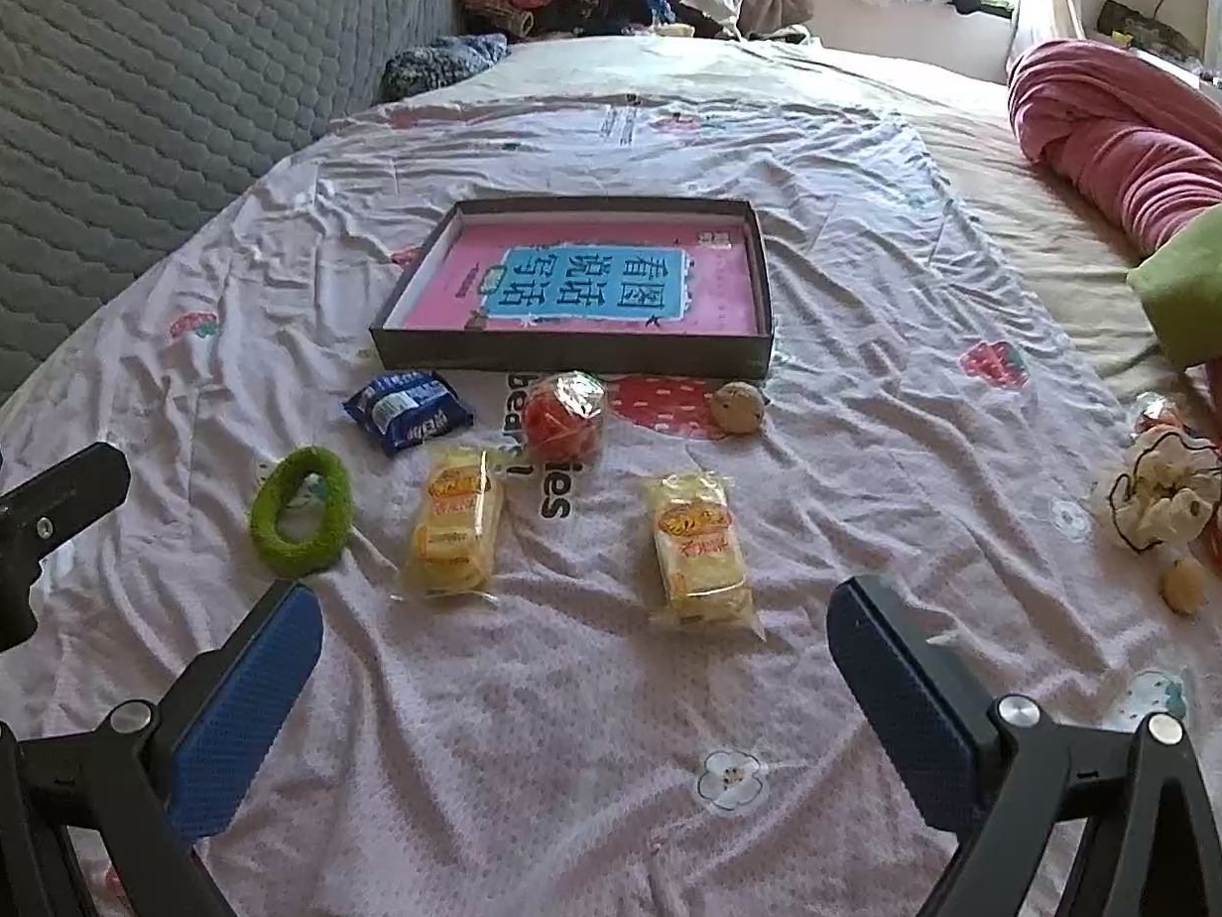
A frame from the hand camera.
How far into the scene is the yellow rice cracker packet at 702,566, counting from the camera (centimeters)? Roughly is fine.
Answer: Approximately 27 centimeters.
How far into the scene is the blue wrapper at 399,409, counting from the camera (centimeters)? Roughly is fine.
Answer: Approximately 39 centimeters.
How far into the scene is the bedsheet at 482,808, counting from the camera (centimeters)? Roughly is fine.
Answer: Approximately 21 centimeters.
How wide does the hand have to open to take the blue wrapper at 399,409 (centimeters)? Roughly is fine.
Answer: About 7 centimeters across.
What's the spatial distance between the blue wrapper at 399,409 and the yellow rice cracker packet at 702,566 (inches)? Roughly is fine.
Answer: It comes to 9 inches.
